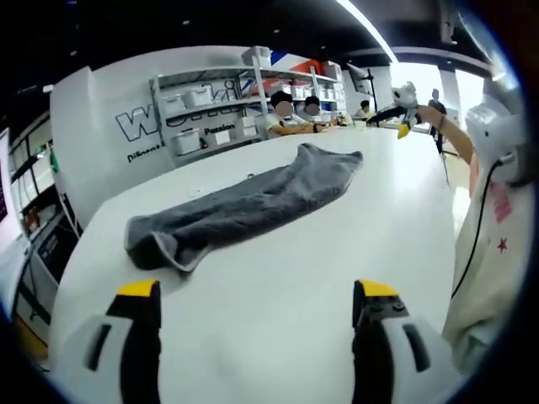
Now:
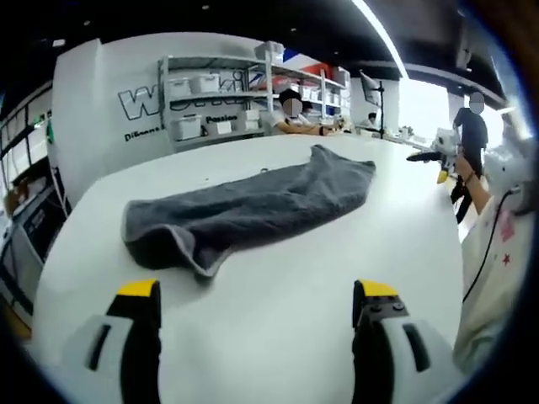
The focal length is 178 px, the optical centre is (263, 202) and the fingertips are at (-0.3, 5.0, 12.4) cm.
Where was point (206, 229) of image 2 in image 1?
[186, 233]
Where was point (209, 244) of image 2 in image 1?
[188, 245]
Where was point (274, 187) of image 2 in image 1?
[251, 190]
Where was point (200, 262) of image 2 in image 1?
[179, 260]
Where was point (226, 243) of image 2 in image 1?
[204, 243]
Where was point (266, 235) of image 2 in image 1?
[238, 234]
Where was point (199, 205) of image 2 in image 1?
[186, 215]
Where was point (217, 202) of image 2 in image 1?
[200, 210]
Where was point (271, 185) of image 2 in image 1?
[250, 189]
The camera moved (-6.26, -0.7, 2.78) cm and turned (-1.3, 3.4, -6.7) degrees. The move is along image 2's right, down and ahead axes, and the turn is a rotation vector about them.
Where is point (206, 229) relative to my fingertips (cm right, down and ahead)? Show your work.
Match in image 1: (186, 233)
Lens distortion: too large to triangulate
Depth by eye ≈ 20.7 cm
Right of the camera ≈ -6.9 cm
Down from the camera ≈ 3.3 cm
Offset = (right, down, depth) - fingertips = (-6.9, 3.3, 20.7) - (-0.3, 5.0, 12.4) = (-6.6, -1.7, 8.3) cm
Between the fingers? no
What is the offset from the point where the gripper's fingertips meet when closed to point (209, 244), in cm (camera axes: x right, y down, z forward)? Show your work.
Match in image 1: (188, 245)
Lens distortion: too large to triangulate
Depth by eye ≈ 20.6 cm
Right of the camera ≈ -6.6 cm
Down from the camera ≈ 5.1 cm
Offset = (right, down, depth) - fingertips = (-6.6, 5.1, 20.6) - (-0.3, 5.0, 12.4) = (-6.3, 0.1, 8.2) cm
Between the fingers? no
